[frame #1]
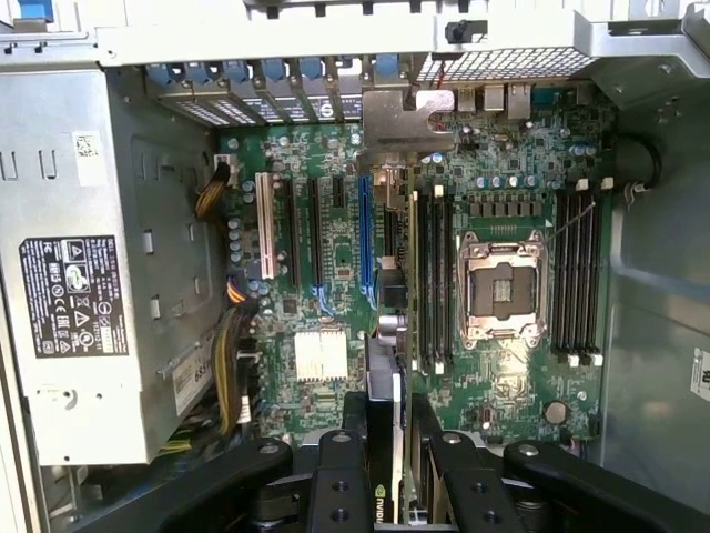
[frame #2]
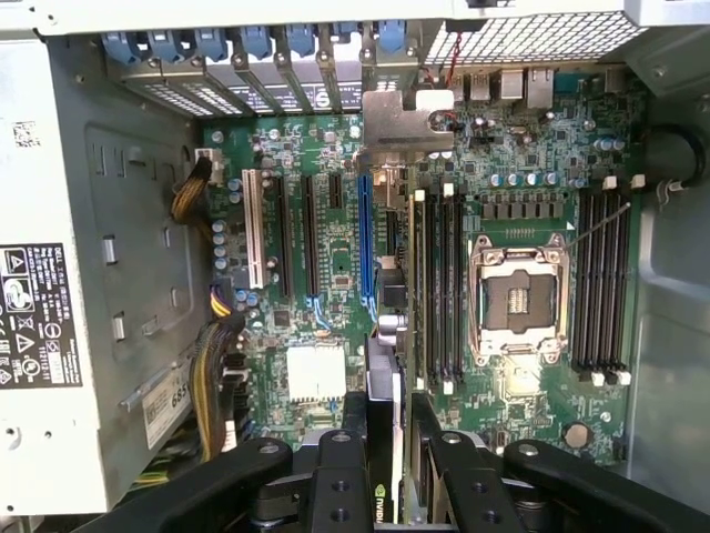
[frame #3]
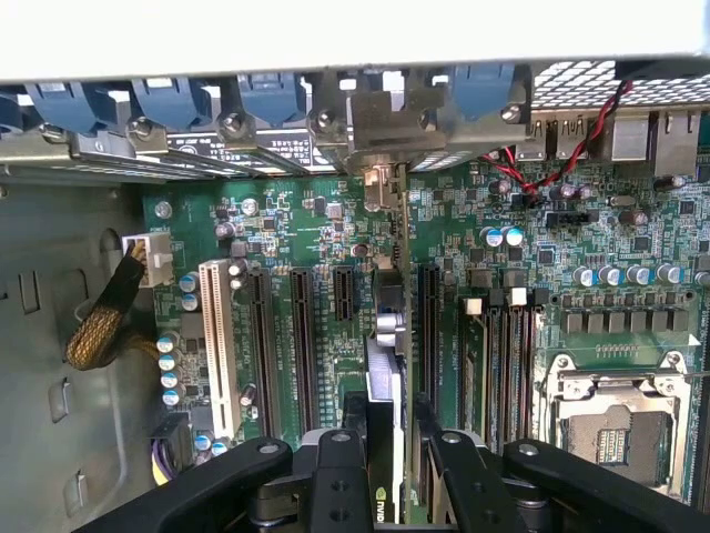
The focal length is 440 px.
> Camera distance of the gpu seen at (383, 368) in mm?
~152 mm
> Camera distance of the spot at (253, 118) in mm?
~93 mm
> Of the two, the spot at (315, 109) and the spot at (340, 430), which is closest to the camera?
the spot at (315, 109)
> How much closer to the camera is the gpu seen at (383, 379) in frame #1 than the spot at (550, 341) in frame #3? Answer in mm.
64 mm
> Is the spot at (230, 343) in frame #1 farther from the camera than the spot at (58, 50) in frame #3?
yes
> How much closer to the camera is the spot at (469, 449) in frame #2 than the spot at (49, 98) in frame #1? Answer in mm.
101 mm
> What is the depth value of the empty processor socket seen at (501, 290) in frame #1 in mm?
~371 mm
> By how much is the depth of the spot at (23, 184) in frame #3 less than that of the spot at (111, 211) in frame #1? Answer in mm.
78 mm
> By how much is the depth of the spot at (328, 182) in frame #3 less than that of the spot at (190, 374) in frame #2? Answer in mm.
55 mm
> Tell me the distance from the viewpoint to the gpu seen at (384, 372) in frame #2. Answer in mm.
~158 mm
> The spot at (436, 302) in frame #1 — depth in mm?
~370 mm
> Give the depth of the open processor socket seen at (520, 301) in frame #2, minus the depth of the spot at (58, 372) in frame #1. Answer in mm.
99 mm
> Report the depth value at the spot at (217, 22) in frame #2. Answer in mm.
~163 mm
